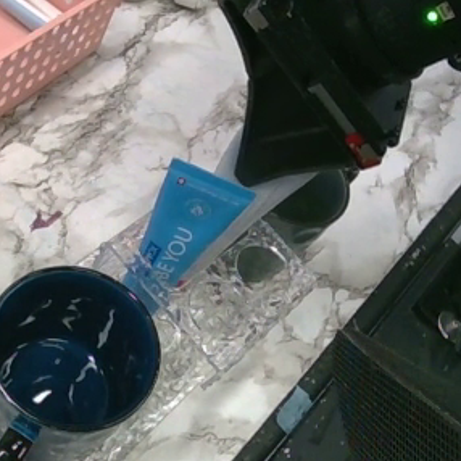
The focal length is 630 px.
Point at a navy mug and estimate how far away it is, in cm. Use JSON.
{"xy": [70, 342], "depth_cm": 39.4}
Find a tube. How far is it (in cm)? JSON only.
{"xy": [199, 205], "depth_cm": 32.4}
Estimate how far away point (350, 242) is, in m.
0.550
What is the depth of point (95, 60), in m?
0.553
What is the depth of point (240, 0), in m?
0.251
